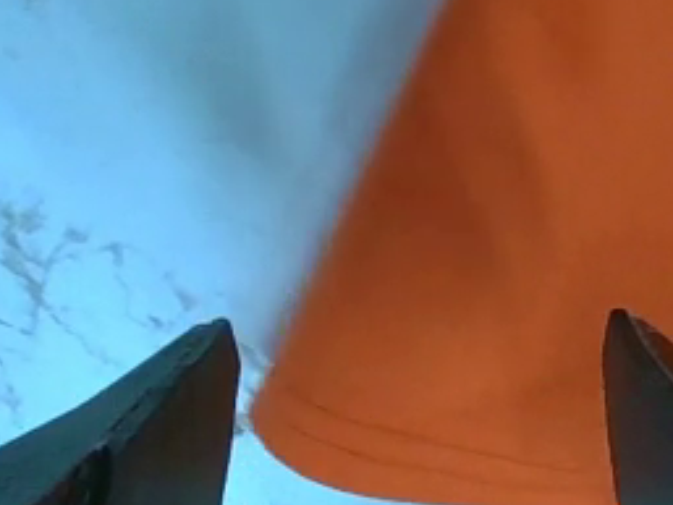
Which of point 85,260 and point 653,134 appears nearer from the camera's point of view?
point 653,134

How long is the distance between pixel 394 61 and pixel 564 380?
6.7 centimetres

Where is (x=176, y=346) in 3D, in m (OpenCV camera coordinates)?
(-0.021, 0.012, 0.137)

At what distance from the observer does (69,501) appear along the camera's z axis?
0.088 metres

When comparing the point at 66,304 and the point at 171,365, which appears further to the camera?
the point at 66,304

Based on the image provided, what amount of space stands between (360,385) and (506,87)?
6.2 centimetres

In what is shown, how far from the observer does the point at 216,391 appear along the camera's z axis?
138 millimetres

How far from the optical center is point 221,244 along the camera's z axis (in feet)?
0.624

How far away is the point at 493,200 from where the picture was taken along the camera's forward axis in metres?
0.171

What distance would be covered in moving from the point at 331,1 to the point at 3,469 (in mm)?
93

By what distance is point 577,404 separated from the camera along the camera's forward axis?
19.0 centimetres

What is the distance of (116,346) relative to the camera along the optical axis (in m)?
0.206

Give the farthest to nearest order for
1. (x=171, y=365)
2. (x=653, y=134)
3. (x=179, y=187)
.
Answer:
(x=179, y=187) > (x=653, y=134) > (x=171, y=365)

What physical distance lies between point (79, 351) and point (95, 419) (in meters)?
0.104

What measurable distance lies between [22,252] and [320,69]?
0.068 meters

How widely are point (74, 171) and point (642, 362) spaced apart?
0.107 meters

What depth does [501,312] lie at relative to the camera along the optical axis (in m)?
0.180

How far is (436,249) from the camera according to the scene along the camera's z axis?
176 mm

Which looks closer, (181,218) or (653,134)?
(653,134)

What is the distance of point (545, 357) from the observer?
185 millimetres

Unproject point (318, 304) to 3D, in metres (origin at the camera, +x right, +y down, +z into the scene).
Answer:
(-0.003, 0.009, 0.185)

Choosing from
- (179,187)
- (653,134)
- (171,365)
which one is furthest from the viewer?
(179,187)

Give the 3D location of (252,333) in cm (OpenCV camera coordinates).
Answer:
(-1.6, 1.5, 20.1)
